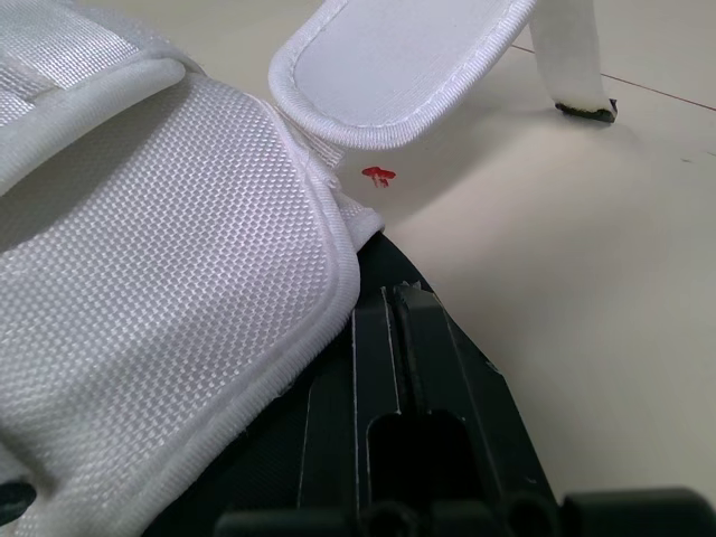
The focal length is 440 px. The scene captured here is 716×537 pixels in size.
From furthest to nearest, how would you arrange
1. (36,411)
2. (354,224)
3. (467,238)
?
(467,238) > (354,224) > (36,411)

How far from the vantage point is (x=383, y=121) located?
9.3cm

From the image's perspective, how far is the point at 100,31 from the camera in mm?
81

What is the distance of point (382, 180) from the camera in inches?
6.07

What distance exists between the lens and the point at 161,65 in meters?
0.085

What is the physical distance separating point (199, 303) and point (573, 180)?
0.420 feet

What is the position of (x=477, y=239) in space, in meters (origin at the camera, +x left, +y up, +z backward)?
(-0.035, 0.009, -0.133)

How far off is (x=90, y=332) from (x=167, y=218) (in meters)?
0.022

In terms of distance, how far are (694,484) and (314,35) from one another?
0.126m

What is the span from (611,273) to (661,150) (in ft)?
0.214

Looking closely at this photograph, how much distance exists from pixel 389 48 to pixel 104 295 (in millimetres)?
79

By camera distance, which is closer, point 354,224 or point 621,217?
point 354,224

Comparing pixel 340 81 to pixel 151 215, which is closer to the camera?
pixel 151 215

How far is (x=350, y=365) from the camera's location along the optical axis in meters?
0.070

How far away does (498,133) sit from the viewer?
16.5 centimetres

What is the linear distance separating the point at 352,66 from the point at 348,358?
0.067 m

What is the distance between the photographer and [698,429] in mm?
95

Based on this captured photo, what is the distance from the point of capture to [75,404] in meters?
0.062

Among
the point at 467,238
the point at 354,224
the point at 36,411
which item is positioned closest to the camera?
the point at 36,411

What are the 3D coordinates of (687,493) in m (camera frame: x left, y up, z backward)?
(-0.034, -0.024, -0.046)

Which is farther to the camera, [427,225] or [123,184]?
[427,225]

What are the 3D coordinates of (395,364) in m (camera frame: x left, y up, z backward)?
(-0.005, -0.014, -0.065)

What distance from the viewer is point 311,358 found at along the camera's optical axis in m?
0.076
